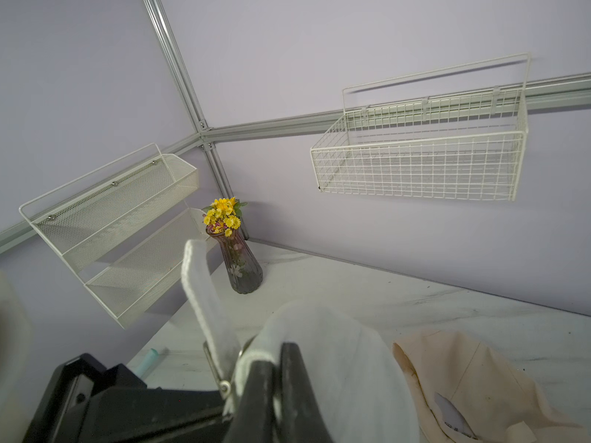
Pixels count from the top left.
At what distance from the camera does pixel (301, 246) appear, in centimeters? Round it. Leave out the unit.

86

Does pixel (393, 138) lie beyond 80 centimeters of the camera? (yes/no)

No.

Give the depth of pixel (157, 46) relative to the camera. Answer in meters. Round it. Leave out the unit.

0.65

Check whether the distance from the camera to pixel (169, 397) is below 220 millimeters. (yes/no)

Yes.

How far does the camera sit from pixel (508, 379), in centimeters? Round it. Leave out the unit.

38

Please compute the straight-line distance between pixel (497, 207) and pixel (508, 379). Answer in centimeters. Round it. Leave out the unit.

27

